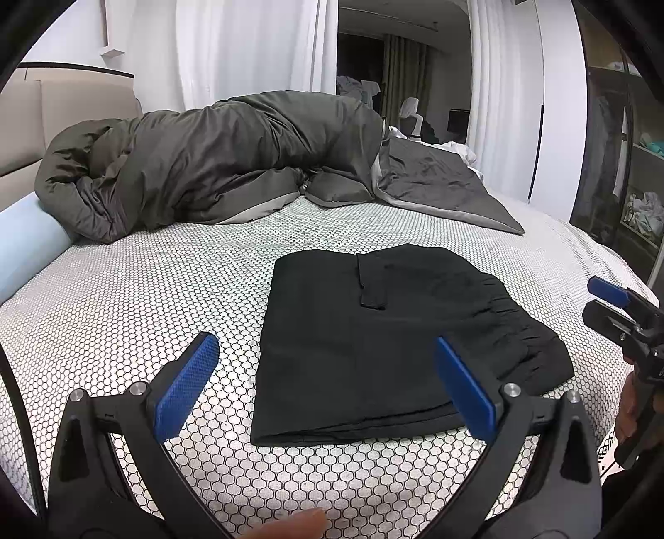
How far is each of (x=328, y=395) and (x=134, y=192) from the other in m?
0.589

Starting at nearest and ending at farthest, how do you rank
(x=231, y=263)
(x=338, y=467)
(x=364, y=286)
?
(x=338, y=467), (x=364, y=286), (x=231, y=263)

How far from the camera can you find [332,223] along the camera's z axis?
23.52 inches

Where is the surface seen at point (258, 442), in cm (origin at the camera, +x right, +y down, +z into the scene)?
(-5.1, 13.1, 15.5)

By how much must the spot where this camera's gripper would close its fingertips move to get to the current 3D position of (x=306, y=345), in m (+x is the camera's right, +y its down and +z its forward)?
(-0.017, 0.035, 0.091)

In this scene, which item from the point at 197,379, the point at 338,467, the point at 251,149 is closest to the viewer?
the point at 197,379

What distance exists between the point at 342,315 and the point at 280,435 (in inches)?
5.30

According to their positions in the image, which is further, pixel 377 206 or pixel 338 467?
pixel 377 206

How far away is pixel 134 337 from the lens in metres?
0.242

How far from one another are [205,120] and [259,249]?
15.41 inches

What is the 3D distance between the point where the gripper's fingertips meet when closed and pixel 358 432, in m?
0.092

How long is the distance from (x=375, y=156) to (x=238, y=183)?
1.521 ft

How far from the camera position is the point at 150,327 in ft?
0.854

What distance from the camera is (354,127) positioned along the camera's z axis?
77.3cm

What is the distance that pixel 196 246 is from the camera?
47.1 centimetres

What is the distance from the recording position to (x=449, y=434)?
6.34 inches

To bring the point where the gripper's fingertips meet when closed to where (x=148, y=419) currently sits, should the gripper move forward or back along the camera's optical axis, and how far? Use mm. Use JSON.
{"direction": "back", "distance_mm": 79}

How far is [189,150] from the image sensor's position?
0.490 metres

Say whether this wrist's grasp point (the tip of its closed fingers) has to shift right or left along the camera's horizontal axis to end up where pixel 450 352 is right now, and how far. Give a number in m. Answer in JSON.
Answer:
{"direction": "right", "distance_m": 0.049}

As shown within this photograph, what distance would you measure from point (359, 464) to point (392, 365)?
0.294 ft

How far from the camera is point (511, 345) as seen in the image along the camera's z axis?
7.97 inches

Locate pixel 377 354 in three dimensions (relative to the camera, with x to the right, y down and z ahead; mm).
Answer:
(45, 76, 213)

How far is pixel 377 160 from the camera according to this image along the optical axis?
0.797 m

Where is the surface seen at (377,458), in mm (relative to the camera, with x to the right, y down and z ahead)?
(38, 143, 150)

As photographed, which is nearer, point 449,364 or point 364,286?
point 449,364

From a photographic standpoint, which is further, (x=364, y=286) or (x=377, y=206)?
(x=377, y=206)

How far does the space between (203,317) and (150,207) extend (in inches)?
14.78
